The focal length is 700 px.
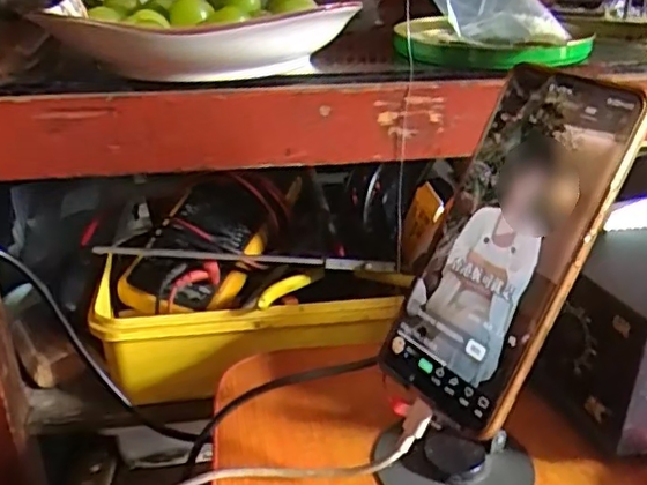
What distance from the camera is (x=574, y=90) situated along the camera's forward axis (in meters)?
0.32

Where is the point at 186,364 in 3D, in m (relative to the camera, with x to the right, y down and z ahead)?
(-0.098, 0.087, 0.502)

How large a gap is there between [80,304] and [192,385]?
101 mm

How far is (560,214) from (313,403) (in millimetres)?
193

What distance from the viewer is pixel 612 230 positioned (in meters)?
0.45

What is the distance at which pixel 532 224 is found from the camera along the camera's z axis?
0.31 m

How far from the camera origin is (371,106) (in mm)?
428

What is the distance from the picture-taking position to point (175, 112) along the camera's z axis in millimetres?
406

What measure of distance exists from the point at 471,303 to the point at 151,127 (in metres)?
0.21

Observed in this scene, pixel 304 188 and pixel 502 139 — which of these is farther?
pixel 304 188

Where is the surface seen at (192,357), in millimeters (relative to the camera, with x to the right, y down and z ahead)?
(-94, 82, 499)

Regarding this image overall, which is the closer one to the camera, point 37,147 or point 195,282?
point 37,147

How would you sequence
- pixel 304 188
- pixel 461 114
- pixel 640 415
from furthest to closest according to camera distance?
pixel 304 188
pixel 461 114
pixel 640 415

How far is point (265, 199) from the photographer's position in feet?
1.90

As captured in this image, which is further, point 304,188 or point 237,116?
point 304,188

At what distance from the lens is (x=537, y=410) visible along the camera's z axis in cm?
41.6

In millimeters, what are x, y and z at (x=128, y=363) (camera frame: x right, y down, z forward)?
(-137, 85, 493)

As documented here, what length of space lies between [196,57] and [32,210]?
0.36 m

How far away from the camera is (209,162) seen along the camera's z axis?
42.0cm

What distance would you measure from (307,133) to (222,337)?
0.16m

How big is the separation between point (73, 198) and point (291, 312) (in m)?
0.30

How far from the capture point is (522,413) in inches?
16.31

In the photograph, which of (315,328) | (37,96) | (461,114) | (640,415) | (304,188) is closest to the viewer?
(640,415)
